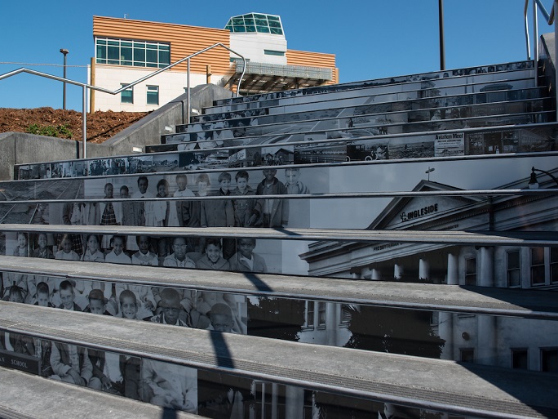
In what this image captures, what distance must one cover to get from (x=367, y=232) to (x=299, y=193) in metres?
0.61

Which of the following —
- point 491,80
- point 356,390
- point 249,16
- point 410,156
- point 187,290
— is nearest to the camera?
point 356,390

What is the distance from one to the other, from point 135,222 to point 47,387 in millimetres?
1439

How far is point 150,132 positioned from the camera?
6336mm

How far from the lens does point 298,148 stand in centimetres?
343

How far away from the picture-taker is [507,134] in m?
2.62

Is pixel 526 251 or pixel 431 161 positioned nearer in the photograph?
pixel 526 251

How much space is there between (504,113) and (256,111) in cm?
330

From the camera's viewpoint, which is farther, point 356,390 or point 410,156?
point 410,156

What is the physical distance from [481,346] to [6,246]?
3447 millimetres

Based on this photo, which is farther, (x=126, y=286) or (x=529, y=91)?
(x=529, y=91)

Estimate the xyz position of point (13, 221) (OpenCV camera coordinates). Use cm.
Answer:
(-246, 11, 390)

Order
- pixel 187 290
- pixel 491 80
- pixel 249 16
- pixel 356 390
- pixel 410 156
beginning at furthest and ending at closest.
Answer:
pixel 249 16 → pixel 491 80 → pixel 410 156 → pixel 187 290 → pixel 356 390

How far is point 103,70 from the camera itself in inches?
1150

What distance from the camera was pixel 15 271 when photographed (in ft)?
8.93

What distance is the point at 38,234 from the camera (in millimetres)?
3212

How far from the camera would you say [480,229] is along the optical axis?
2.19m

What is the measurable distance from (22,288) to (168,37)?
3174 cm

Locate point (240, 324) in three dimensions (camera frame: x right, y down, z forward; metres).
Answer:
(-0.19, 0.57, 2.09)

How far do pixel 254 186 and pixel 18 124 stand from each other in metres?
7.13

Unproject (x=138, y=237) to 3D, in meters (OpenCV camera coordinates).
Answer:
(-0.94, 0.18, 2.81)

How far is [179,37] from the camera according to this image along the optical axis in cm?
3114

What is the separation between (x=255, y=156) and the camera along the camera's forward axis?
143 inches
